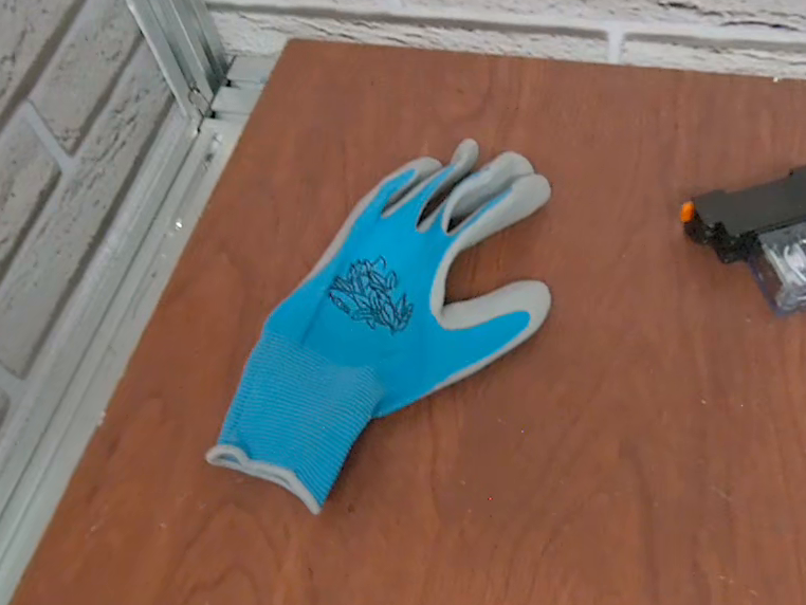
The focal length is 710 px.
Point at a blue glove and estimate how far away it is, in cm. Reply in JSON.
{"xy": [364, 344], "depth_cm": 36.1}
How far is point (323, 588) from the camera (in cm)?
31.9
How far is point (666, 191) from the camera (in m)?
0.407
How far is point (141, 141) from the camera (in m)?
0.497
